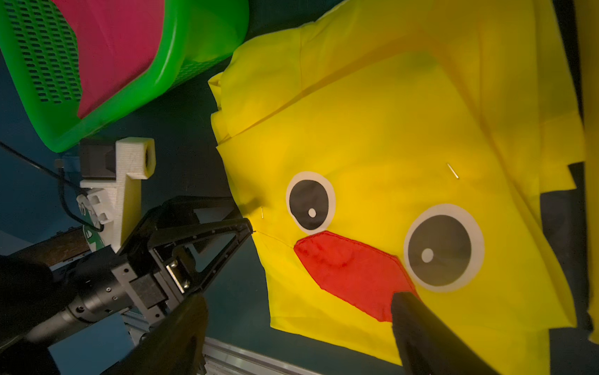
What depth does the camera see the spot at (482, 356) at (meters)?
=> 0.175 m
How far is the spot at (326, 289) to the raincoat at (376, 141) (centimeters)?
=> 14.0 cm
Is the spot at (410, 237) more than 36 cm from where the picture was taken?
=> no
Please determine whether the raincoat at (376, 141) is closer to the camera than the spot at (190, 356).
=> no
